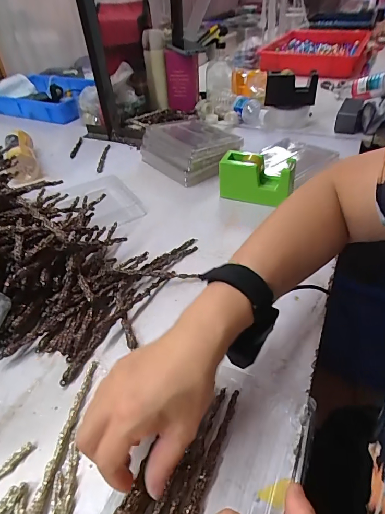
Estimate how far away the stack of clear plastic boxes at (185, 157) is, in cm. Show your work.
Edges: (141, 145), (243, 145)
Physical span: about 22.5 cm
Span in pixels = 243 - 141 = 102 px
Focal length: about 350 px
Depth = focal length * physical span / span in pixels = 350 * 22.5 / 102 = 77.2 cm
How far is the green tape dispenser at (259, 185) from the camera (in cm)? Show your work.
Edges: (218, 174), (294, 183)
Physical span: about 13.9 cm
Span in pixels = sqrt((294 - 218)^2 + (183 - 174)^2) = 77 px
Depth = focal length * physical span / span in pixels = 350 * 13.9 / 77 = 63.2 cm
